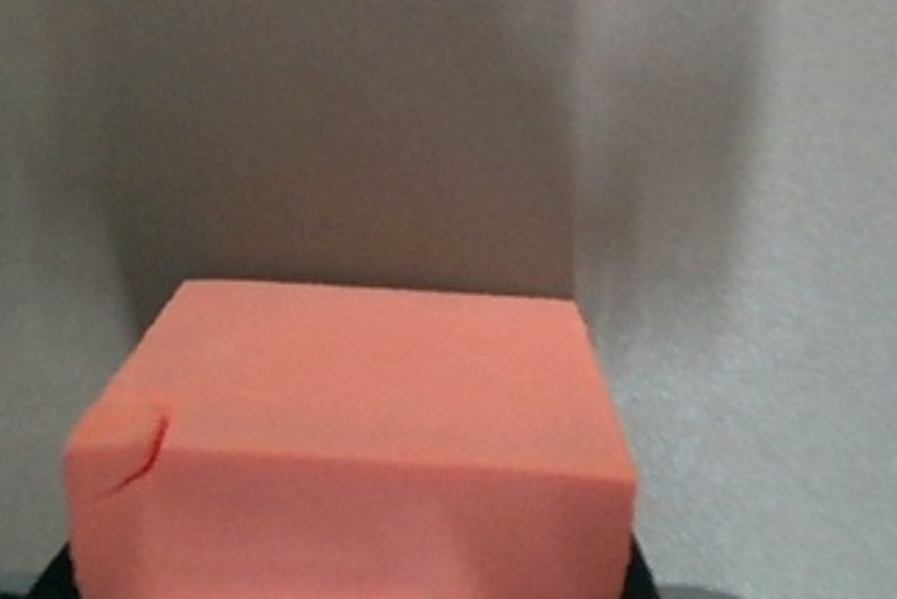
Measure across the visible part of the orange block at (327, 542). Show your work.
Physical size ≈ 6.1 cm
Edges: (73, 542), (627, 542)
Size in the image = 627 − 73 = 554 px
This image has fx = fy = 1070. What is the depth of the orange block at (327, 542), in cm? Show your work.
Distance from the camera = focal length × physical size / size in the image = 1070 × 6.1 / 554 = 11.8 cm
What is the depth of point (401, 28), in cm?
16.3
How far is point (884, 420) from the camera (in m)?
0.173
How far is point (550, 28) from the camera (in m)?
0.161
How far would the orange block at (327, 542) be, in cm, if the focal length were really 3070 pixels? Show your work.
Distance from the camera = focal length × physical size / size in the image = 3070 × 6.1 / 554 = 33.8 cm
